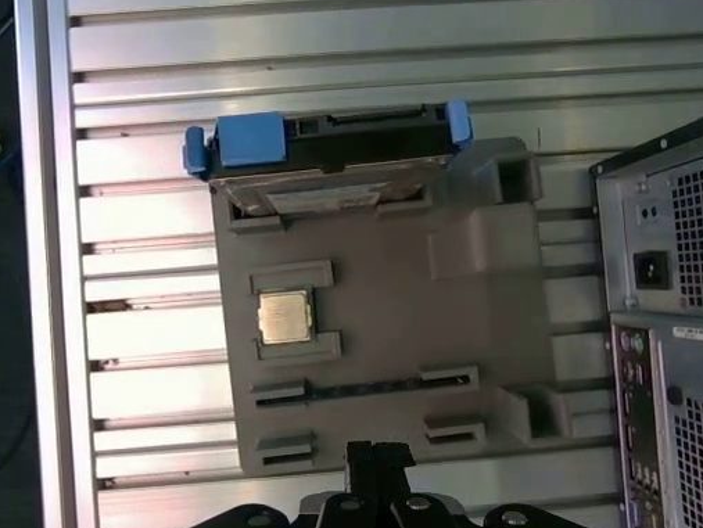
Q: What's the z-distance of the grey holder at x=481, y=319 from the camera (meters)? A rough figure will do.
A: 0.37
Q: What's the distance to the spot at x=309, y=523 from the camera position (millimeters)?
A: 114
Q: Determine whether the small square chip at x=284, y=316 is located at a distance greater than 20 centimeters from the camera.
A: yes
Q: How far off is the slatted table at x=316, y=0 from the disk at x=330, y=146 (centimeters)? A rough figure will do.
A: 21
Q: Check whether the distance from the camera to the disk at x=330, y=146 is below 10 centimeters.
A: no
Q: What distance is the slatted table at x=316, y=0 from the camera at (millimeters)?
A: 382
